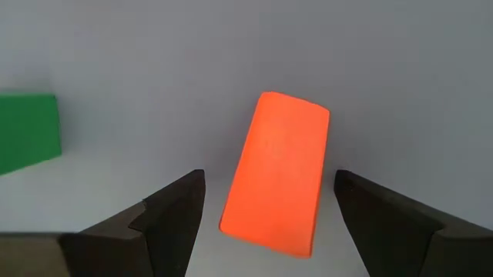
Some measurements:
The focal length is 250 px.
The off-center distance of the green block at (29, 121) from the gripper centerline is 4.0 in left.
